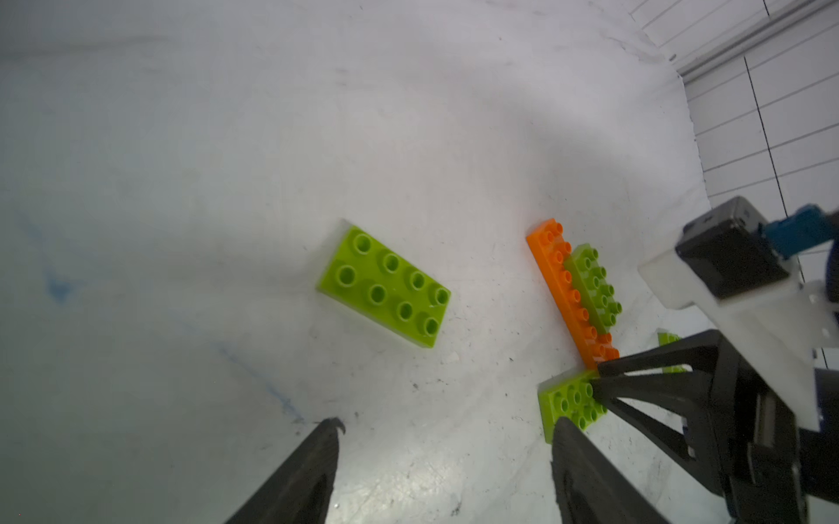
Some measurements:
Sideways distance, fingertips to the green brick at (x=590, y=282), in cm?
right by 12.4 cm
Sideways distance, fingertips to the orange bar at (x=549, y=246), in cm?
right by 9.1 cm
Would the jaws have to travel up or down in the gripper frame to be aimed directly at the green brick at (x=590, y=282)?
down
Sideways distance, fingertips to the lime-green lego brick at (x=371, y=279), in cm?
left by 2.7 cm
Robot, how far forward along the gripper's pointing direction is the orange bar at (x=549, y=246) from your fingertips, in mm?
144 mm
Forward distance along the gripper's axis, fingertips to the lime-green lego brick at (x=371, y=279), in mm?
57 mm
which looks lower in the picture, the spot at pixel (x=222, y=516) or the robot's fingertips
the spot at pixel (x=222, y=516)
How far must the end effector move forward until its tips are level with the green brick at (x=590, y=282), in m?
0.135 m
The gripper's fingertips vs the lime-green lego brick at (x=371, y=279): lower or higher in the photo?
lower
